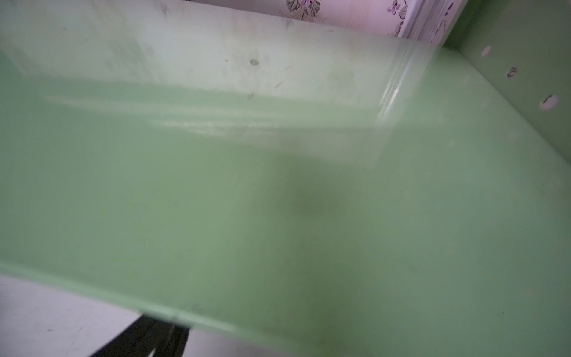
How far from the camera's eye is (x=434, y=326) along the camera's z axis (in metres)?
0.067

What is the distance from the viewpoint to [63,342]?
12.6 centimetres

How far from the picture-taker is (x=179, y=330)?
3.23 inches

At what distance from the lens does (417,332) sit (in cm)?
7.7

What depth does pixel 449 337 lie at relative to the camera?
0.063 m

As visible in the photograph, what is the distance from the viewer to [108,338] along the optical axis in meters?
0.129

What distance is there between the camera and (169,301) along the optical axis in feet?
0.239
